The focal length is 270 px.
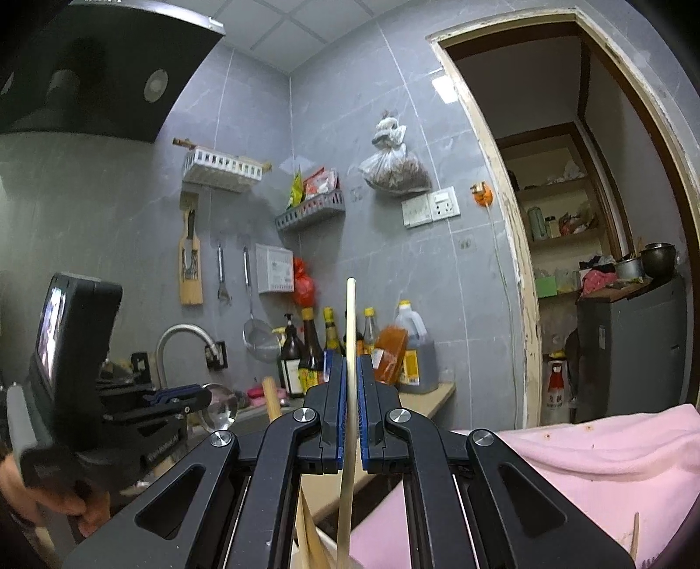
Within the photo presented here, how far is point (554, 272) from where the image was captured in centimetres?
148.1

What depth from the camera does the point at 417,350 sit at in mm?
658

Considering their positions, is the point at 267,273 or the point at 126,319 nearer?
the point at 126,319

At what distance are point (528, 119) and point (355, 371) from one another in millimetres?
2285

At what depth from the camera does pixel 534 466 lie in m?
0.222

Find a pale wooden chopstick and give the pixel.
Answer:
(350,315)

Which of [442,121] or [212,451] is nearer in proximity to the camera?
[212,451]

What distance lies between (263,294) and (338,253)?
29.3 cm

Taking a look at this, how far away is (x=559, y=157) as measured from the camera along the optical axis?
4.493ft

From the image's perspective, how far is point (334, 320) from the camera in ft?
3.097

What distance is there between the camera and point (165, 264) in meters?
0.623

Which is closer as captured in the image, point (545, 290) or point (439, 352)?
point (439, 352)

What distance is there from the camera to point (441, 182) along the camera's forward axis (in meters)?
0.704

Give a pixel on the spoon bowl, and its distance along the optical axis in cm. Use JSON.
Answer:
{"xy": [221, 407], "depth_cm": 20.7}

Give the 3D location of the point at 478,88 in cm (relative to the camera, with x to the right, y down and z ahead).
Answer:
(92.4, -143.5, 132.2)

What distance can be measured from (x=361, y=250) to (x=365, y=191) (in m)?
0.205

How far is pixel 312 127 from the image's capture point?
3.342 feet

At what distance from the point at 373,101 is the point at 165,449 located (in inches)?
43.36

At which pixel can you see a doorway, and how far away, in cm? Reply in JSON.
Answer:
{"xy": [569, 240], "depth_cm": 139.8}

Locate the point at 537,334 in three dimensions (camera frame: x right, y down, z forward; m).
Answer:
(0.495, 0.109, 0.571)
